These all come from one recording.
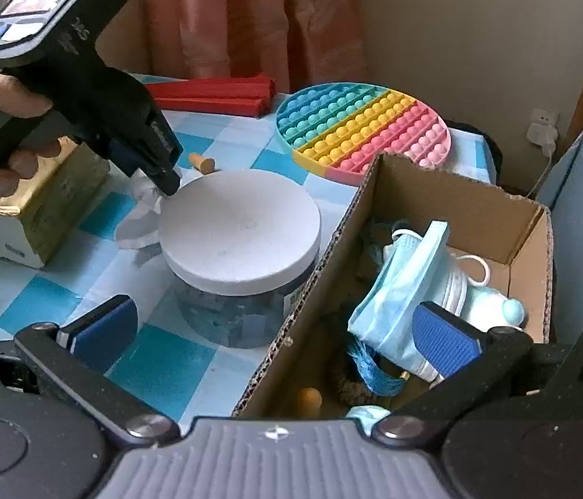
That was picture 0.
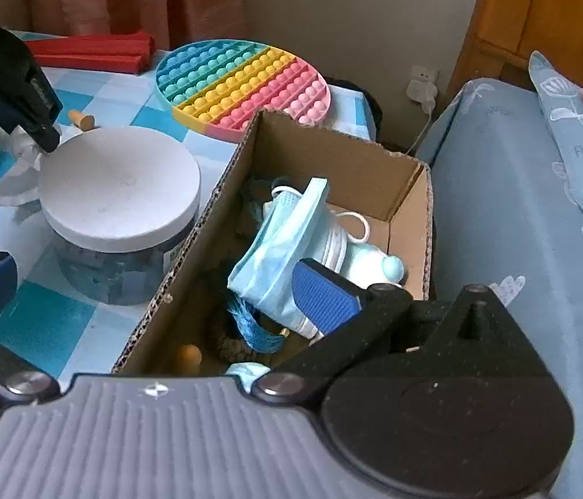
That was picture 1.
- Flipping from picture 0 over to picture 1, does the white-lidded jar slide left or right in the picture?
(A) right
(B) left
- B
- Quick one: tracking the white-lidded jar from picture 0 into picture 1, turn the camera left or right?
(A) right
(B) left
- B
